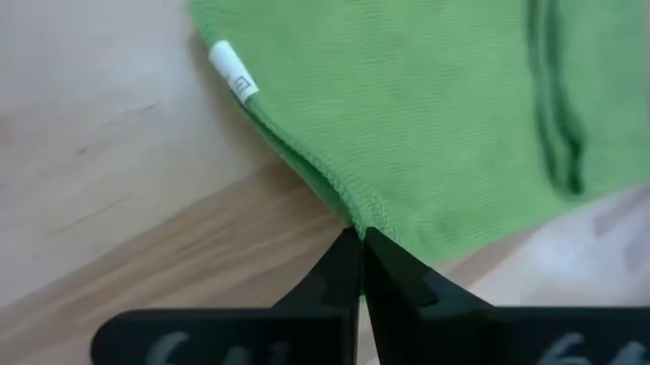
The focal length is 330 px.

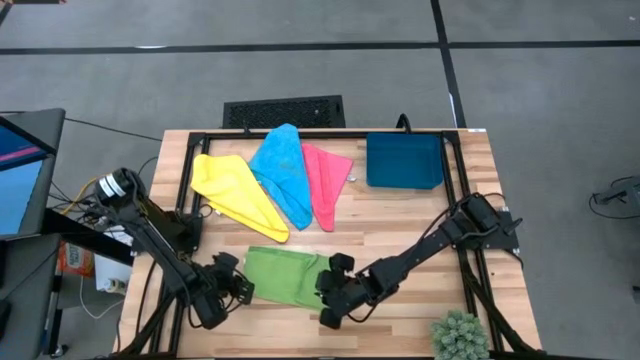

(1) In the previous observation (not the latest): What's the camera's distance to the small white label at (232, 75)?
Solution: Roughly 0.122 m.
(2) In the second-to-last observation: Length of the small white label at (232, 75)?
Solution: About 0.023 m.
